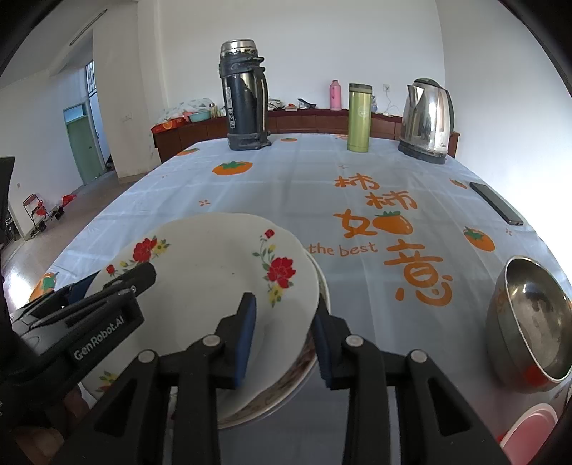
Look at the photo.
Of the surface at (252, 302) and the surface at (151, 97), the camera is farther from the surface at (151, 97).
The distance separating the surface at (314, 206) and the surface at (259, 224) is roughly 141 millimeters.
The range from the camera to the surface at (259, 224) is 168 millimeters.
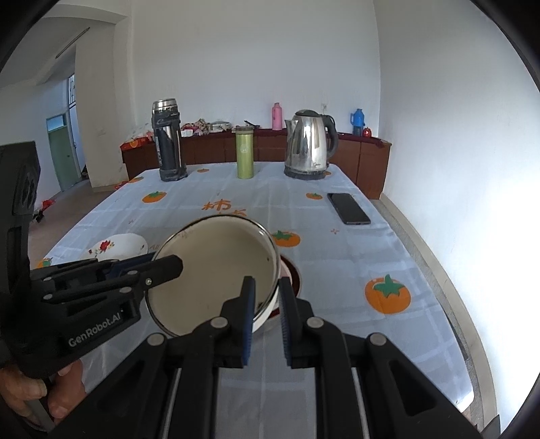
Of the surface at (198, 122) and the surface at (214, 352), the camera is farther from the surface at (198, 122).
The distance separating the surface at (214, 352) and the surface at (297, 120) is roughly 714 millimeters.
The range from the camera to the surface at (392, 256) is 353 millimeters.
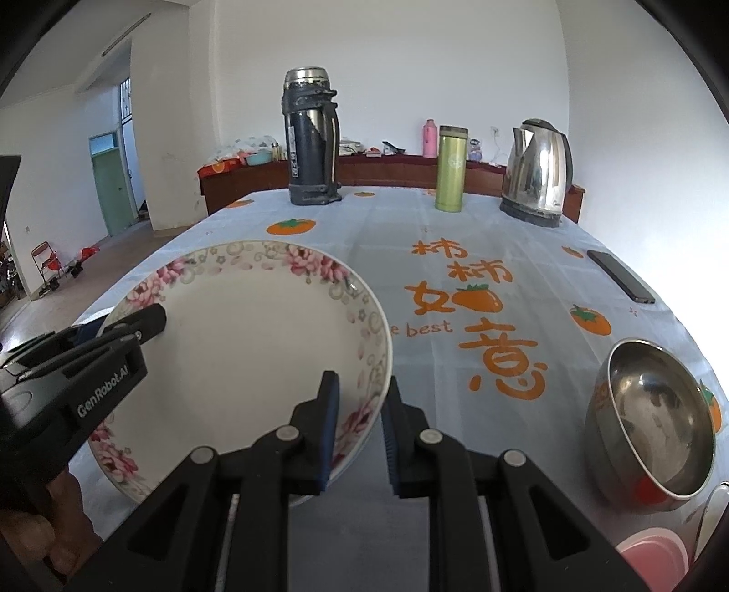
Of the surface at (461, 101) and the surface at (561, 283), the camera is farther from the surface at (461, 101).
The distance separating the surface at (177, 211) and the surface at (302, 237) is roughly 3550 millimeters.
The range from the camera to the surface at (302, 237) is 420 millimeters.
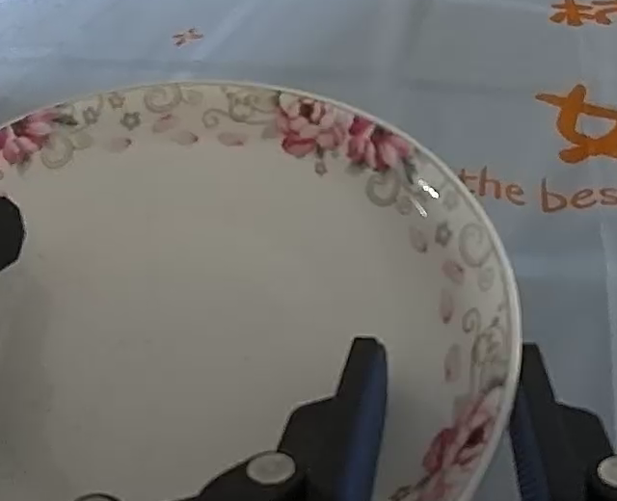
Of the surface at (381, 39) and the surface at (585, 320), the camera is farther from the surface at (381, 39).
The distance separating the surface at (457, 287) and the surface at (181, 203) is roughly 95 millimeters.
The range from the camera to the surface at (239, 264) is 175 millimeters.
